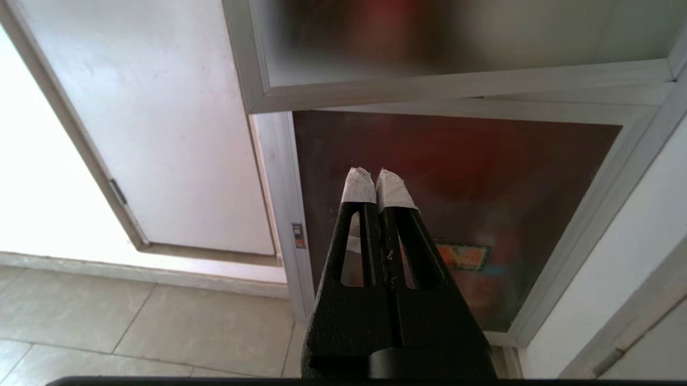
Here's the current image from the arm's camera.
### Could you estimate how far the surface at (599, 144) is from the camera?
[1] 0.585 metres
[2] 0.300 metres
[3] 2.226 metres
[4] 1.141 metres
[1] 0.585 metres

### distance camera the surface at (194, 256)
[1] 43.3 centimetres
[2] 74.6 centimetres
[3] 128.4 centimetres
[3] 128.4 centimetres

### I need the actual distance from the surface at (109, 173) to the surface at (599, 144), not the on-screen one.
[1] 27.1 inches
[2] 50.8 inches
[2] 50.8 inches

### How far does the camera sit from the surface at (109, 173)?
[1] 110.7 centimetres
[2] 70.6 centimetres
[1] 110.7 centimetres

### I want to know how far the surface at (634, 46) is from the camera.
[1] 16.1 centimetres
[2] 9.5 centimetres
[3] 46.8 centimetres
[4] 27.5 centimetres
[3] 46.8 centimetres

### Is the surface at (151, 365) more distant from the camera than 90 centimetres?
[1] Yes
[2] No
[1] Yes

